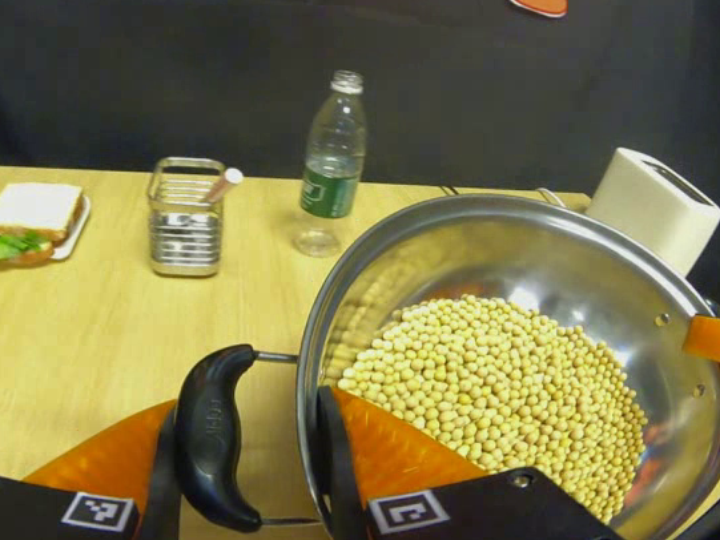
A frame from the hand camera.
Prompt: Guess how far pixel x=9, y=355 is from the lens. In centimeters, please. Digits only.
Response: 26.2

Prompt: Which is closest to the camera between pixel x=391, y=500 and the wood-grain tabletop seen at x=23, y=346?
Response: pixel x=391, y=500

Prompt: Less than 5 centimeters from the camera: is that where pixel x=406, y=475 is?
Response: Nope

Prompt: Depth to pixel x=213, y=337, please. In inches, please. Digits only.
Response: 14.3

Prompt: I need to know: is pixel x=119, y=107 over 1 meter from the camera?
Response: Nope

